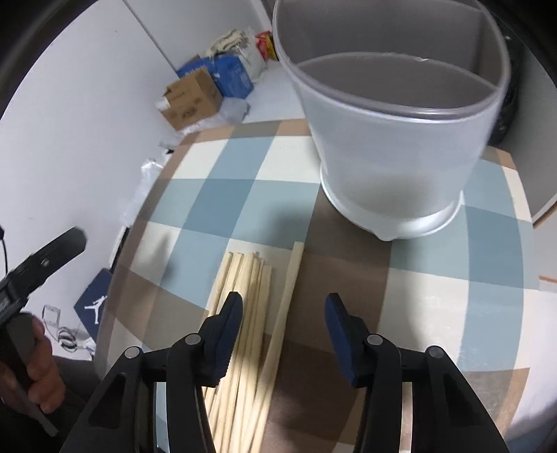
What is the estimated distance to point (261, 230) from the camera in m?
0.170

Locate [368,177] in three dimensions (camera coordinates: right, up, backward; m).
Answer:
(0.040, 0.030, -0.092)

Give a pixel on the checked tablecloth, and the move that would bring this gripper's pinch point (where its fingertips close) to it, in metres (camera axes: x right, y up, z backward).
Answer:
(216, 195), offset (-0.068, 0.082, -0.071)

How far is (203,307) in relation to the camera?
0.514 ft

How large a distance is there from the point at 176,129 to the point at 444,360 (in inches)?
46.60

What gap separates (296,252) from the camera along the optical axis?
15.2 cm

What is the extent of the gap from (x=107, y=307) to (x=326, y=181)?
282 mm

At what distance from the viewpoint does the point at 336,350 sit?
86mm

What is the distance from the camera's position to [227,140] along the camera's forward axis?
23.4cm

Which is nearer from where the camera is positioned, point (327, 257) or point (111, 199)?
point (327, 257)

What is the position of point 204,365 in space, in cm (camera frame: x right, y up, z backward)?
(-3.0, -4.6, -6.7)

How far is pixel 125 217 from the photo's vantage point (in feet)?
2.261

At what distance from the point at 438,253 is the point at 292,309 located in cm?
10.9

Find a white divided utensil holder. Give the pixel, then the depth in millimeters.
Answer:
(393, 146), 66 millimeters

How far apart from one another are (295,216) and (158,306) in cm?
14.8

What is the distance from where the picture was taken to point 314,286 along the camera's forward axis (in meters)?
0.140

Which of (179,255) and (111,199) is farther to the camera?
(111,199)

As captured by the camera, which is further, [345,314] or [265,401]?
[265,401]

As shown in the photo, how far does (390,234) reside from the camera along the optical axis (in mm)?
122
